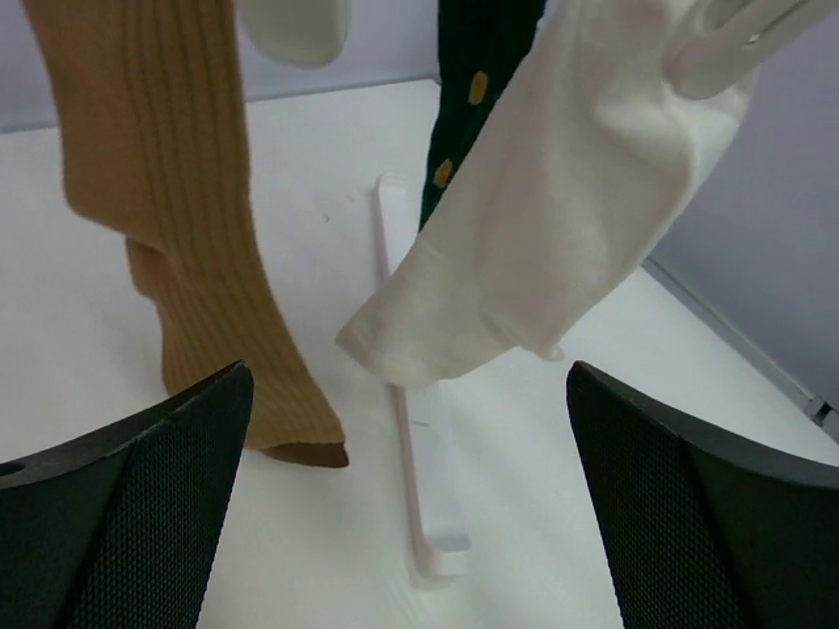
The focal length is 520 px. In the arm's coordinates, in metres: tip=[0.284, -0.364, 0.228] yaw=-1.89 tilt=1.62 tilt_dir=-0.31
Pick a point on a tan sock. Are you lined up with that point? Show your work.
Tan sock: pixel (144, 71)
Going straight down, the gripper lands at: (324, 585)
Error right in the picture ≈ -0.085 m
Error up in the picture ≈ 0.056 m
Picture right, in the arm's axes = (cos(yaw), sin(yaw)) = (cos(-1.89), sin(-1.89)) = (-0.314, -0.949)
Picture up, in the arm's axes = (-sin(yaw), cos(yaw)) = (0.949, -0.314)
Move = error right × picture right + error up × picture up = -0.085 × (-0.314, -0.949) + 0.056 × (0.949, -0.314) = (0.080, 0.063) m
New position = tip + move = (0.284, -0.364) + (0.080, 0.063) = (0.364, -0.301) m
Length of the move = √(0.080² + 0.063²) = 0.102 m
Lined up (within 0.02 m)? 0.102 ≥ 0.02, so no
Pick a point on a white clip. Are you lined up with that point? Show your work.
White clip: pixel (724, 38)
Going straight down, the gripper lands at: (324, 585)
Error right in the picture ≈ 0.061 m
Error up in the picture ≈ 0.053 m
Picture right, in the arm's axes = (cos(yaw), sin(yaw)) = (cos(-1.89), sin(-1.89)) = (-0.314, -0.949)
Picture up, in the arm's axes = (-sin(yaw), cos(yaw)) = (0.949, -0.314)
Move = error right × picture right + error up × picture up = 0.061 × (-0.314, -0.949) + 0.053 × (0.949, -0.314) = (0.031, -0.075) m
New position = tip + move = (0.284, -0.364) + (0.031, -0.075) = (0.315, -0.439) m
Length of the move = √(0.031² + (-0.075)²) = 0.081 m
Lined up (within 0.02 m)? 0.081 ≥ 0.02, so no
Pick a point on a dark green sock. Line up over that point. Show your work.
Dark green sock: pixel (485, 38)
Going straight down, the gripper lands at: (324, 585)
Error right in the picture ≈ 0.023 m
Error up in the picture ≈ 0.154 m
Picture right, in the arm's axes = (cos(yaw), sin(yaw)) = (cos(-1.89), sin(-1.89)) = (-0.314, -0.949)
Picture up, in the arm's axes = (-sin(yaw), cos(yaw)) = (0.949, -0.314)
Move = error right × picture right + error up × picture up = 0.023 × (-0.314, -0.949) + 0.154 × (0.949, -0.314) = (0.139, -0.070) m
New position = tip + move = (0.284, -0.364) + (0.139, -0.070) = (0.423, -0.434) m
Length of the move = √(0.139² + (-0.070)²) = 0.156 m
Already lined up (within 0.02 m)? 0.156 ≥ 0.02, so no
